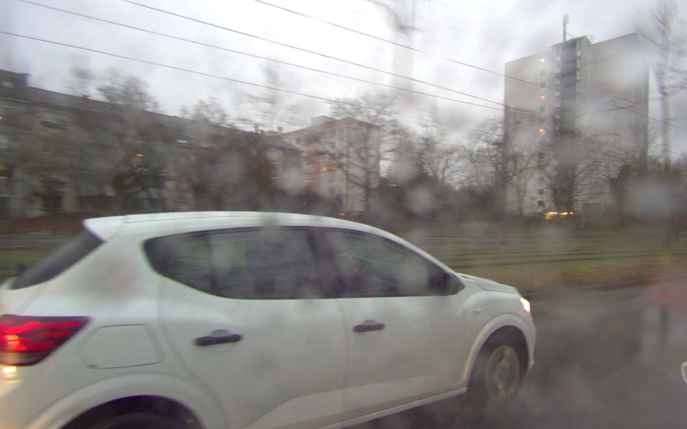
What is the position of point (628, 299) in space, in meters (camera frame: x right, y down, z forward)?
(5.27, 1.51, 6.83)

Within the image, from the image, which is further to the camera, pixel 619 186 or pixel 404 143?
pixel 619 186

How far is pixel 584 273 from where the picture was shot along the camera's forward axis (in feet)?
28.1

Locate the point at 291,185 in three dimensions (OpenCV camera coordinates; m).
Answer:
(-5.07, -2.70, 35.75)

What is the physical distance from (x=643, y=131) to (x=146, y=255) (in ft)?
125

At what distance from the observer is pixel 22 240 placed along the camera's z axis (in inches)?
64.8

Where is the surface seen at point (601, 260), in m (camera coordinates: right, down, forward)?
(8.47, 1.47, 12.12)

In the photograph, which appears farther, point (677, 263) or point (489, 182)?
point (489, 182)

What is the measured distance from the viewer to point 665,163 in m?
11.7

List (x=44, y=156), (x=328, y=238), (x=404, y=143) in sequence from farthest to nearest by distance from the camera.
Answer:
(x=44, y=156)
(x=404, y=143)
(x=328, y=238)

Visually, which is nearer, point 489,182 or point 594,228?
point 489,182

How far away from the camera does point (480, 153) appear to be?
169 ft

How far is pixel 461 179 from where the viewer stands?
142 feet

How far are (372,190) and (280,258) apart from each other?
35.9m

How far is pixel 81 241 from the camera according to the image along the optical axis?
1712 mm

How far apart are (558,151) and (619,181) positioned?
4017 centimetres

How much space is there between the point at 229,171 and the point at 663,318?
32.5 meters

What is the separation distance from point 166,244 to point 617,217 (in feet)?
205

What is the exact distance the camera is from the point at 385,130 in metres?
6.99

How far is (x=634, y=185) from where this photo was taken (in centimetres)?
3004

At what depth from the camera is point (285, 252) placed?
85.5 inches

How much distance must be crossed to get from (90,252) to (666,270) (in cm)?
1304

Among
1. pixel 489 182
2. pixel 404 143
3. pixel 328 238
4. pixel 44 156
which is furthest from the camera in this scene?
pixel 489 182
